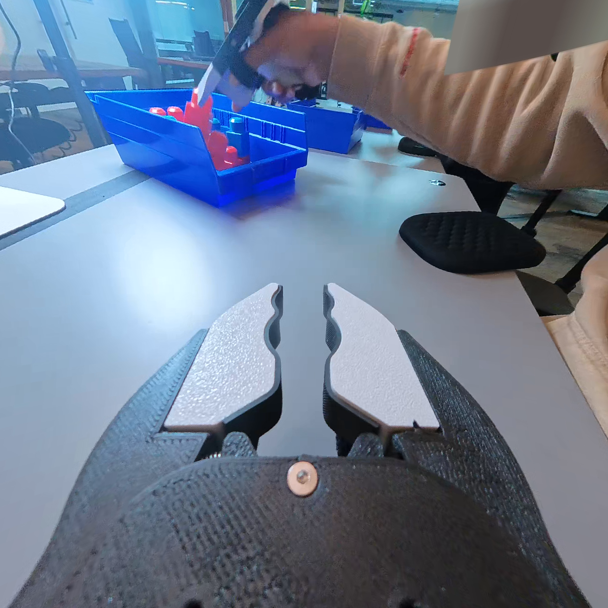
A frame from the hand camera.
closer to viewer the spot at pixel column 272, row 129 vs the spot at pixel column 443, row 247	the spot at pixel column 443, row 247
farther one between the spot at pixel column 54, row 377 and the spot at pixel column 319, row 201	the spot at pixel column 319, row 201
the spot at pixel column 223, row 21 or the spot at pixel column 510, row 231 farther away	the spot at pixel column 223, row 21
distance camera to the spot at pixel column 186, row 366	0.079m
